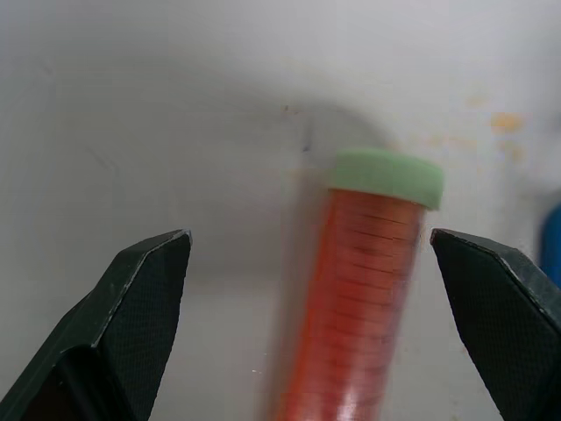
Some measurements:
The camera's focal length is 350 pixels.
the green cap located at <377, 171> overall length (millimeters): 35
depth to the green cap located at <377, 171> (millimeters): 104
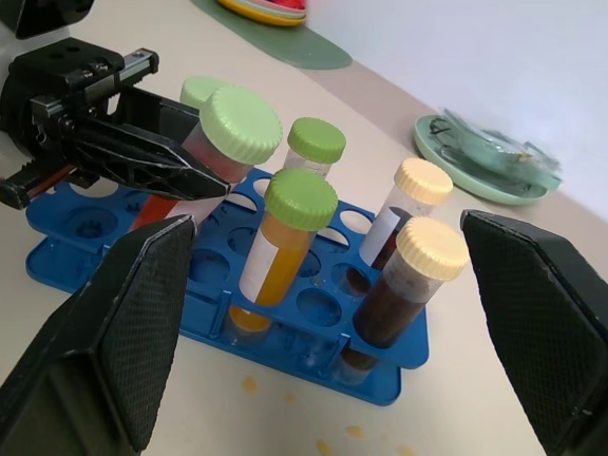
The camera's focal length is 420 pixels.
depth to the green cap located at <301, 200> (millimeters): 194
